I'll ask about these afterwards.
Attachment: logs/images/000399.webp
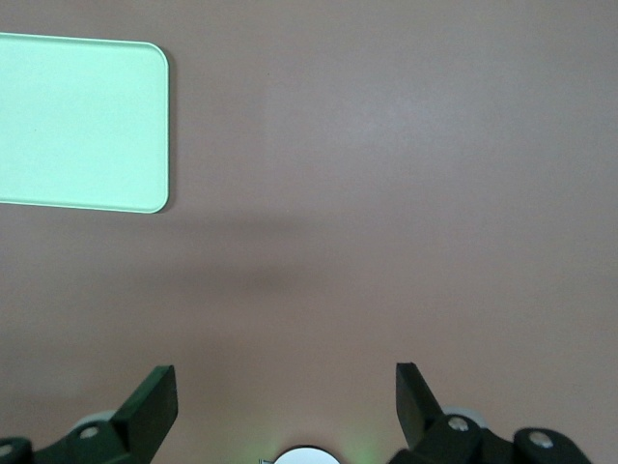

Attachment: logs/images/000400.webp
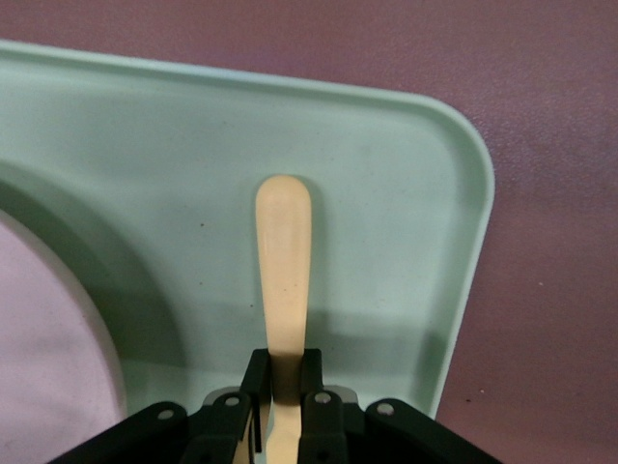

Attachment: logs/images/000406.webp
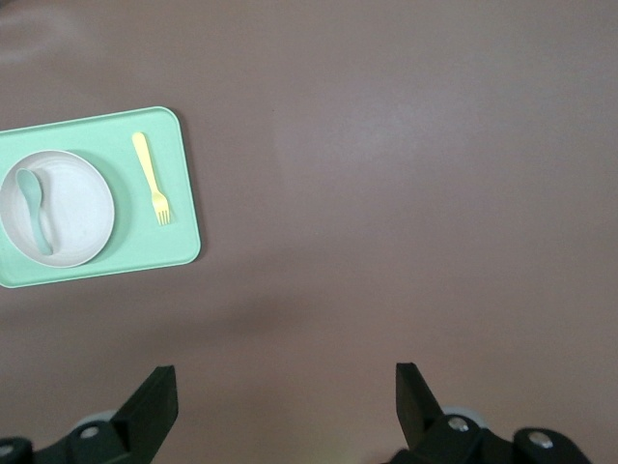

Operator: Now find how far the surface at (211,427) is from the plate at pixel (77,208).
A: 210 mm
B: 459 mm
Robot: B
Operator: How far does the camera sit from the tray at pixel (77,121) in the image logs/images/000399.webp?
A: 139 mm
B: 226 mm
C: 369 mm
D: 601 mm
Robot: D
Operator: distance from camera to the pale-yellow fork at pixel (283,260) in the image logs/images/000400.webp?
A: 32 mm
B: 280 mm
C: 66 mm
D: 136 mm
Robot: D
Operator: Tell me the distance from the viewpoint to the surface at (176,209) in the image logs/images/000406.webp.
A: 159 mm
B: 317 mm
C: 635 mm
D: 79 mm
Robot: C
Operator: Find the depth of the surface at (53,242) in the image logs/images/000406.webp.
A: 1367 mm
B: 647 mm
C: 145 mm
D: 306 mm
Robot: B
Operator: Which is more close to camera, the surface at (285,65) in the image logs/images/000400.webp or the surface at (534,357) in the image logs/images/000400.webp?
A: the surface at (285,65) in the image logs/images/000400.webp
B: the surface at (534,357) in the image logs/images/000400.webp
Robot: A
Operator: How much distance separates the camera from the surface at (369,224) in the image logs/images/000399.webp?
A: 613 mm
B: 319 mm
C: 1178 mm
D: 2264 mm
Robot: A
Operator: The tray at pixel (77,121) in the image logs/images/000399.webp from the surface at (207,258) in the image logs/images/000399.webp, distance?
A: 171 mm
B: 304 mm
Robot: B
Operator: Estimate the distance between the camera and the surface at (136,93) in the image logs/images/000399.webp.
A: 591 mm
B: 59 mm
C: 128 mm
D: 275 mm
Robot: A
